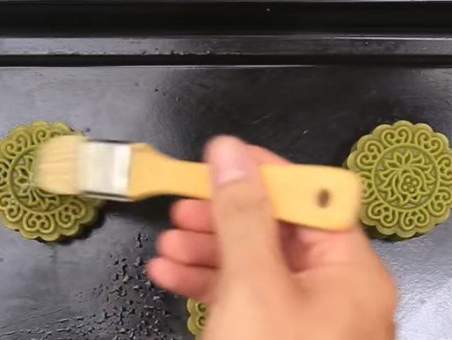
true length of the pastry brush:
17.0 centimeters
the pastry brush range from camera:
59.2 centimeters
